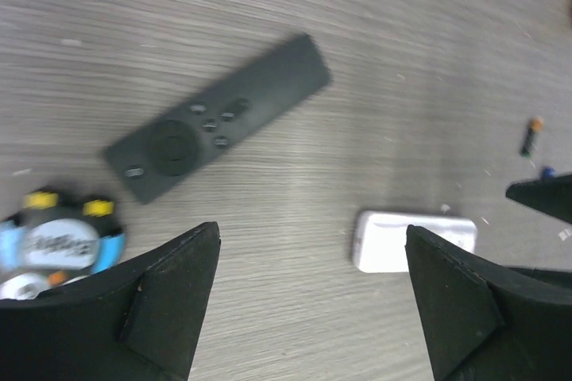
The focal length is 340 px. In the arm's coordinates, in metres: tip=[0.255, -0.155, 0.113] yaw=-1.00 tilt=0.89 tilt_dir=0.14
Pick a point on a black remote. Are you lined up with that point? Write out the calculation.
Black remote: at (157, 155)
Spot straight below the gripper: (246, 206)
Gap right in the picture ≈ -0.055 m
Gap up in the picture ≈ 0.035 m
Picture right, in the arm's axes = (cos(yaw), sin(yaw)) = (cos(-1.00), sin(-1.00)) = (0.540, -0.841)
Picture up, in the arm's axes = (-sin(yaw), cos(yaw)) = (0.841, 0.540)
Move = gap right × picture right + gap up × picture up = -0.055 × (0.540, -0.841) + 0.035 × (0.841, 0.540) = (0.000, 0.065) m
New position = tip + move = (0.255, -0.155) + (0.000, 0.065) = (0.255, -0.090) m
Length of the move = √(0.000² + 0.065²) = 0.065 m
Lined up (within 0.02 m)? 0.065 ≥ 0.02, so no
